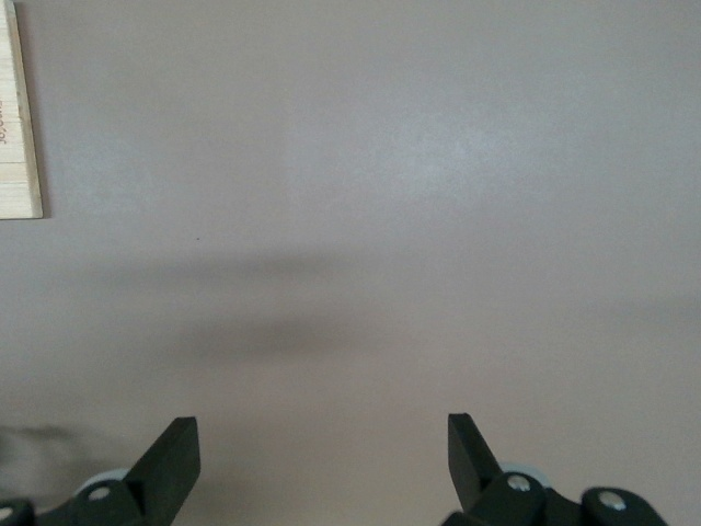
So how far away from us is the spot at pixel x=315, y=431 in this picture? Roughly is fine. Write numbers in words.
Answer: fifty-four centimetres
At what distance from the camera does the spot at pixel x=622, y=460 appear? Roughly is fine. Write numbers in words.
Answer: fifty-five centimetres
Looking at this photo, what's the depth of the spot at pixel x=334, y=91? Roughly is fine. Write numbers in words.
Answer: forty-eight centimetres
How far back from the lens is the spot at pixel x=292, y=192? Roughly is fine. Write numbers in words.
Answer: fifty centimetres
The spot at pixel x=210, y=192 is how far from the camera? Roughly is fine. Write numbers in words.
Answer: fifty centimetres
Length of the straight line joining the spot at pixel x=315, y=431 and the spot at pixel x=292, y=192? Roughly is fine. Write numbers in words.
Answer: thirty centimetres
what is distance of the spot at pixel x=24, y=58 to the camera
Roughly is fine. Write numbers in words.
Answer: forty-eight centimetres
